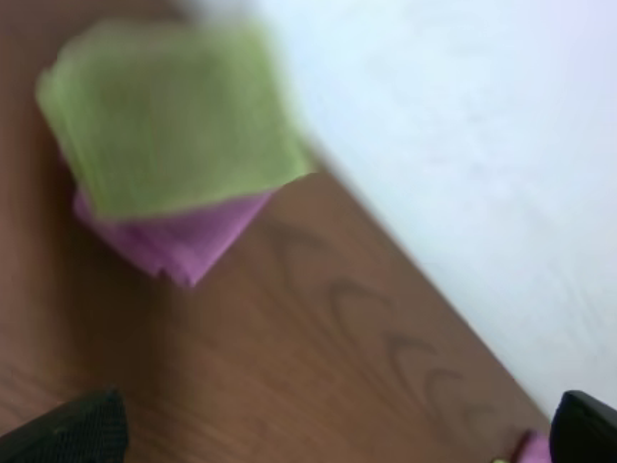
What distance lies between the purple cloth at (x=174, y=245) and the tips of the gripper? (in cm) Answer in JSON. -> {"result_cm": 24}
